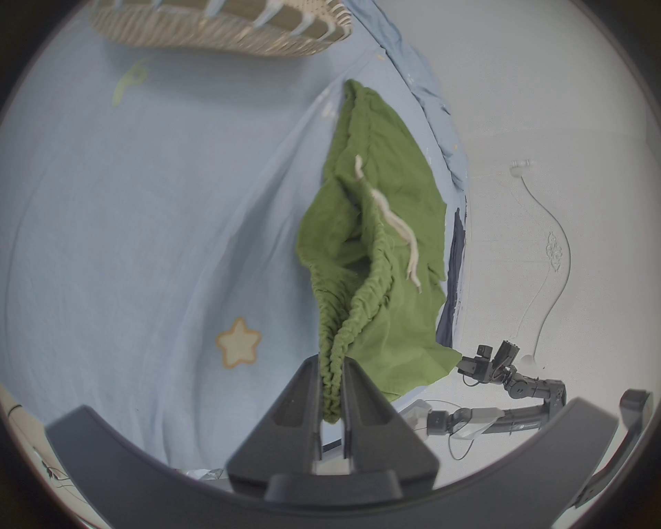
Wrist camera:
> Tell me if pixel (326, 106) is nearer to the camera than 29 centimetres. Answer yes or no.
yes
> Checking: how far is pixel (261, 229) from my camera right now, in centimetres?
It's about 12.6 centimetres away.
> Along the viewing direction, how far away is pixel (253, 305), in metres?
Estimated at 0.124 metres.
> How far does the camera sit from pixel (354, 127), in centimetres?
Depth: 17.4 centimetres.
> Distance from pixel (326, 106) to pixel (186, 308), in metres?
My estimate is 0.237 metres.
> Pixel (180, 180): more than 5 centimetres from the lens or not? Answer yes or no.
yes
